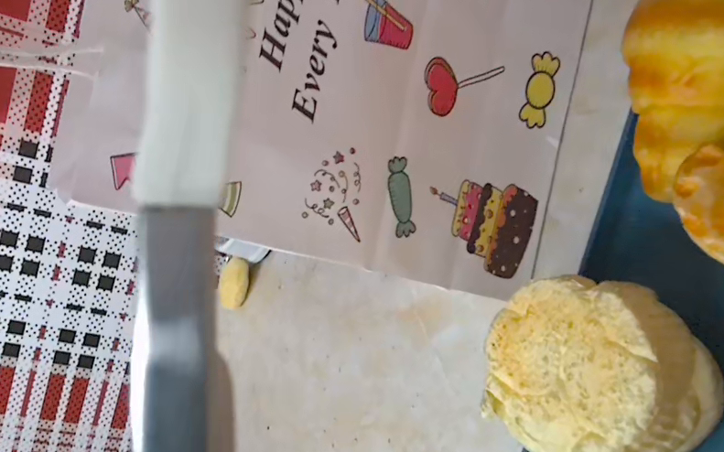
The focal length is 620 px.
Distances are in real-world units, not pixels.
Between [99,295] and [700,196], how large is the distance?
67.3 centimetres

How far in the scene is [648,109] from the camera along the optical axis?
322 millimetres

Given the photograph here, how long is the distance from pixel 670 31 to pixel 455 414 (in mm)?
234

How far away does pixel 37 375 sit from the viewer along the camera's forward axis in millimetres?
747

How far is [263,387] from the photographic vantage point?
62.9cm

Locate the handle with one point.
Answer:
(174,386)

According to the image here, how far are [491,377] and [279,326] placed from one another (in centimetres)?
32.5

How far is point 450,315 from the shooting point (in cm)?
44.8

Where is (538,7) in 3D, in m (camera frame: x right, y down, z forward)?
(0.091, -0.115, 0.389)

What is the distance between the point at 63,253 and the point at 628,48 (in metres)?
0.638

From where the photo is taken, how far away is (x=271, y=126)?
11.73 inches

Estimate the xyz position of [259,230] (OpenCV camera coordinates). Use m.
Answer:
(-0.051, 0.002, 0.301)

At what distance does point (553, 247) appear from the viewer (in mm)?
397

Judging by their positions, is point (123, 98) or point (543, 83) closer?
point (123, 98)

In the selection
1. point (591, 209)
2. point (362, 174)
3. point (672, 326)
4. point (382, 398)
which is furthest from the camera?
point (382, 398)

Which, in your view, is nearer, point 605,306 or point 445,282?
point 605,306

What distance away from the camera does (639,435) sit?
286 millimetres

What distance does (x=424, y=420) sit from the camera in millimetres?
449
